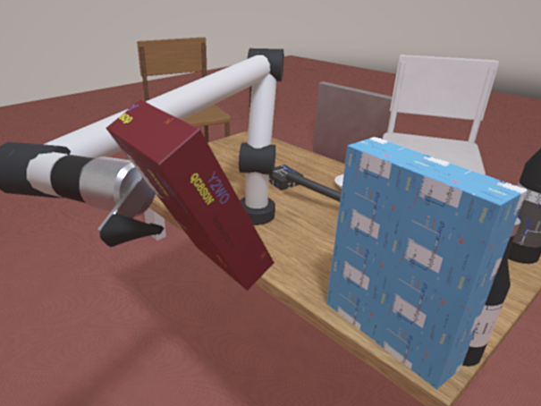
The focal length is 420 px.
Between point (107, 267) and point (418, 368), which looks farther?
point (107, 267)

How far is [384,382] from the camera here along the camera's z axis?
4.757 feet

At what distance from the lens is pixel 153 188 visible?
0.38 metres

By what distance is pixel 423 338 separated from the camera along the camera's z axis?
587mm

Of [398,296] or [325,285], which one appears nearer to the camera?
[398,296]

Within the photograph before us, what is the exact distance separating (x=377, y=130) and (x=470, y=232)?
2.40m

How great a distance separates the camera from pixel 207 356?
1495 mm

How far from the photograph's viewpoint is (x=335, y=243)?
2.194ft

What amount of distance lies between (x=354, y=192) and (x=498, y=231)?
18.5 centimetres

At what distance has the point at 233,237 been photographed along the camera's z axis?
1.188 ft

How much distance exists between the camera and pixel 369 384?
4.723 feet

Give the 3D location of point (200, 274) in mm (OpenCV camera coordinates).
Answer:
(-317, 327, 1889)

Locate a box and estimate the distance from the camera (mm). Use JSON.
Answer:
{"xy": [192, 189], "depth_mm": 309}

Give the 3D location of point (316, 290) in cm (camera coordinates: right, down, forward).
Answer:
(8.0, 15.6, 76.2)

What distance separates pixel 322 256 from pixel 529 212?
0.38 meters

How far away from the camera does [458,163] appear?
1.93 meters

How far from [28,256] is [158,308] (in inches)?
30.72

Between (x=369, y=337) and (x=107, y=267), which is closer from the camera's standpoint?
(x=369, y=337)
